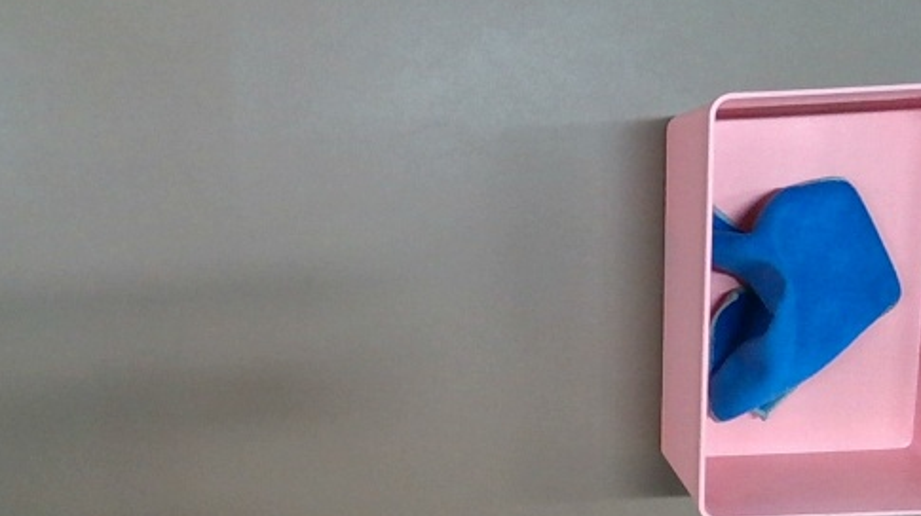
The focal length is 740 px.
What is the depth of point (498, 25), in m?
0.601
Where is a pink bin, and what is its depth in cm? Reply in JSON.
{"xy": [863, 444], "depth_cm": 65.3}
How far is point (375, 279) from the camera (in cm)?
64.0
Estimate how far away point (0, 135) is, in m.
0.629
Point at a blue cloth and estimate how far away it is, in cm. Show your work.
Pixel: (811, 264)
Opposite edges: (756, 213), (814, 373)
Apparent size = sqrt((814 - 756)**2 + (373 - 213)**2) = 170 px
Actual size ~ 13.9 cm
Distance = focal length * actual size / apparent size = 740 * 13.9 / 170 = 60.5 cm
